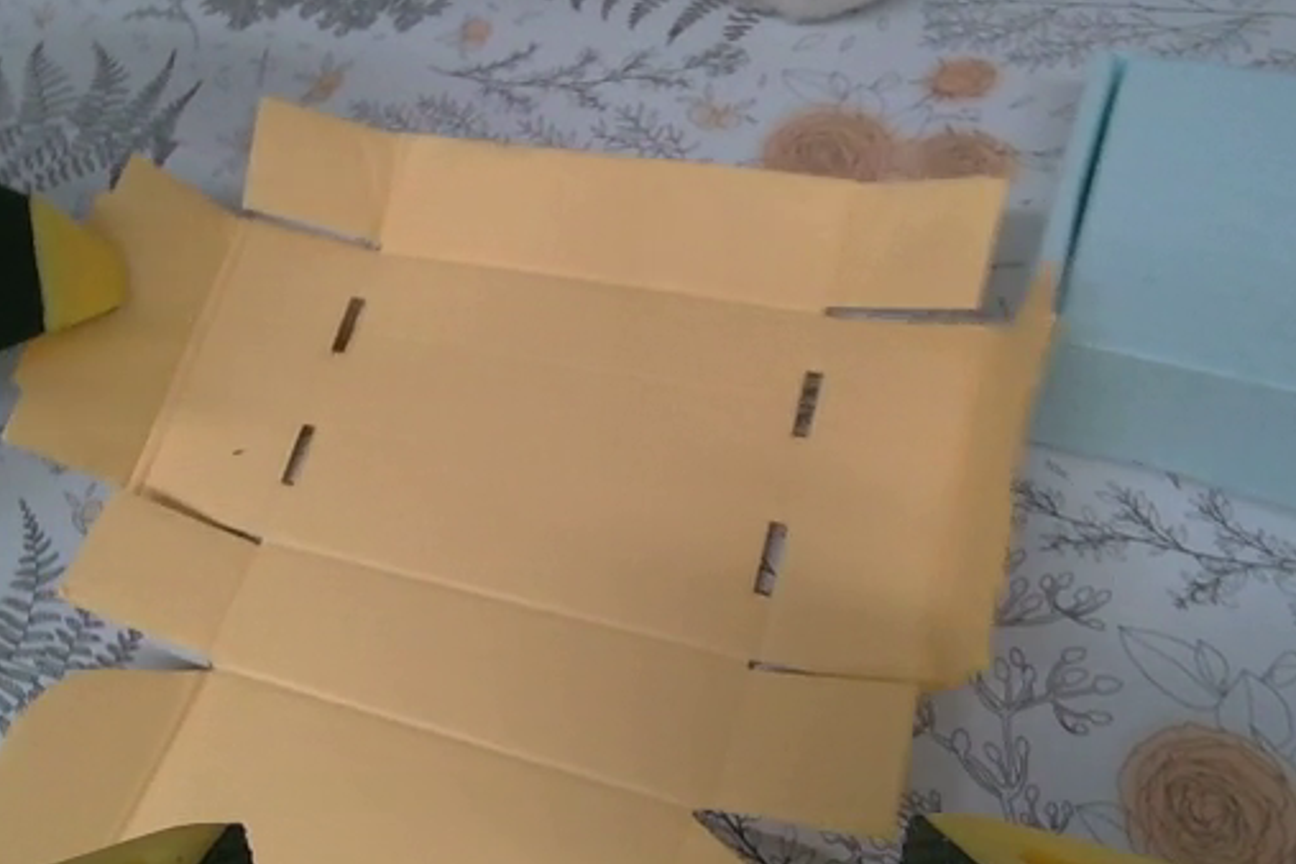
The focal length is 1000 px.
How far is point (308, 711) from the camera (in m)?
0.268
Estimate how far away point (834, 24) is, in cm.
35.9
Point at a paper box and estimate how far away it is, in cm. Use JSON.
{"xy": [466, 448], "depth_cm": 29.3}
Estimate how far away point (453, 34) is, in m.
0.394
